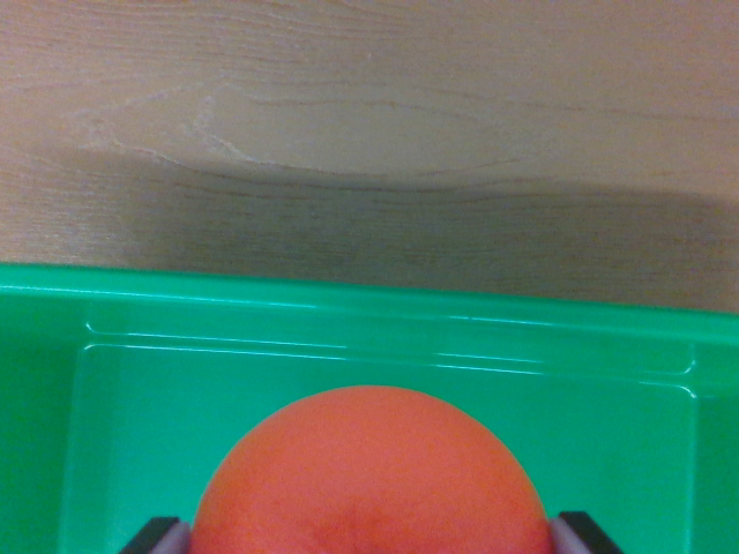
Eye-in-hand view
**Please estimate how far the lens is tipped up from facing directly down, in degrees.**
4 degrees.

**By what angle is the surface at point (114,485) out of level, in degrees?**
2 degrees.

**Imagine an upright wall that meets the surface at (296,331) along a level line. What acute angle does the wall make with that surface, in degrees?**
18 degrees.

